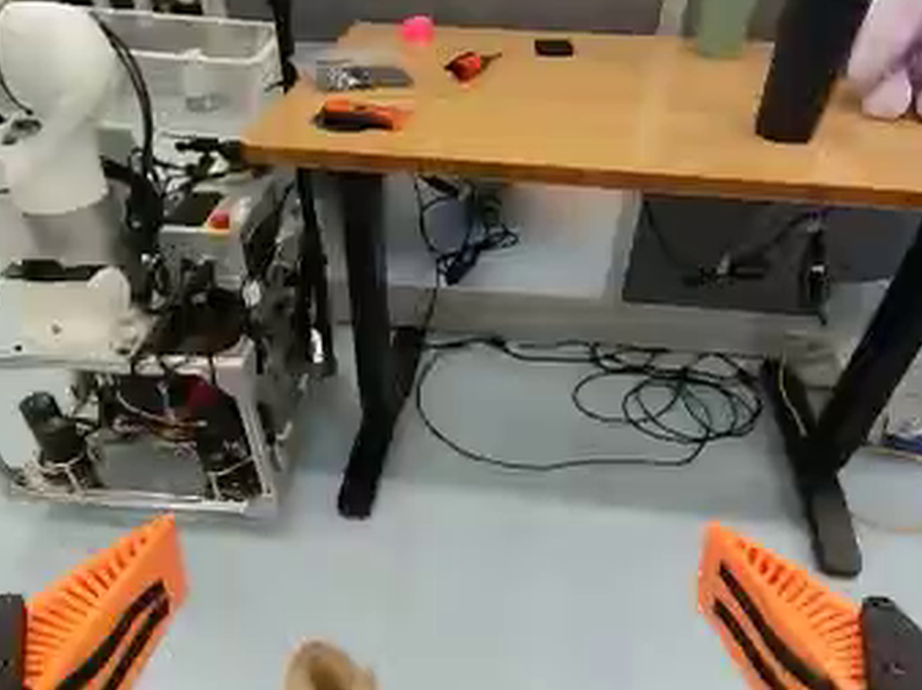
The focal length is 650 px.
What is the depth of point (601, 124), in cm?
81.2
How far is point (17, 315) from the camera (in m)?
0.866
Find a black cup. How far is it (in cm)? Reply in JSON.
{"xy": [825, 4], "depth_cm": 68.2}
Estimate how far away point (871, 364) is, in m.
1.057
